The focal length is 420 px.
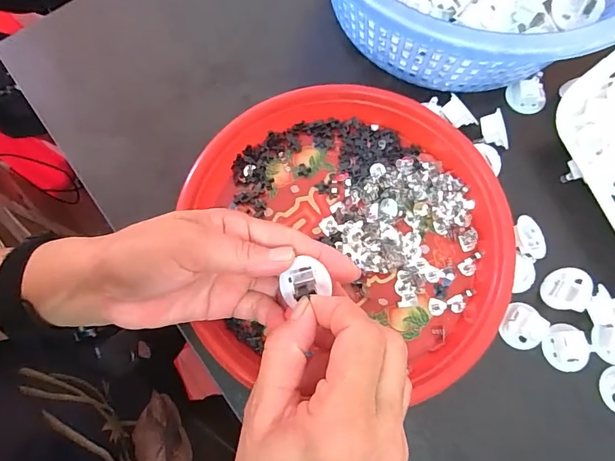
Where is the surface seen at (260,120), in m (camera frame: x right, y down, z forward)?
(-0.038, -0.088, 0.332)

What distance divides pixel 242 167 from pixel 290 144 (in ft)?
0.15

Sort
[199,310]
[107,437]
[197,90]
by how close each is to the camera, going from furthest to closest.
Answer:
[197,90] → [107,437] → [199,310]

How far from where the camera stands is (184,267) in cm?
22.2

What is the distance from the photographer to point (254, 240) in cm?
24.0

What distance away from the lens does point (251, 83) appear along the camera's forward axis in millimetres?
371

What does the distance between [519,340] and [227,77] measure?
1.046 ft

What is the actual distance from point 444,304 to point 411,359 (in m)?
0.05

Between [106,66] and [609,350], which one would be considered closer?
[609,350]

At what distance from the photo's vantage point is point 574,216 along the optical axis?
0.38 metres

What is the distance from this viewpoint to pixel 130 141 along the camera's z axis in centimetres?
35.1

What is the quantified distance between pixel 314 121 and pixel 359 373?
23.1 centimetres

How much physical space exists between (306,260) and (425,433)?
170 millimetres

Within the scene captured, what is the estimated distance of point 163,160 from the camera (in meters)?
0.35

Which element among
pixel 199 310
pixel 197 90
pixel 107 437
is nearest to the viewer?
pixel 199 310

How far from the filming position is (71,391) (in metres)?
0.30

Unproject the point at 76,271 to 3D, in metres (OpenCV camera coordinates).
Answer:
(-0.129, 0.023, 0.228)

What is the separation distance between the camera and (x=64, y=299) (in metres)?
0.24

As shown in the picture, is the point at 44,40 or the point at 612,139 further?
the point at 44,40

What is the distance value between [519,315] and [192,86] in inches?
12.76

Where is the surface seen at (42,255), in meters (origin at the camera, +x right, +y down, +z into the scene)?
(-0.155, 0.015, 0.239)

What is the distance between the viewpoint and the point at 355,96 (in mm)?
340
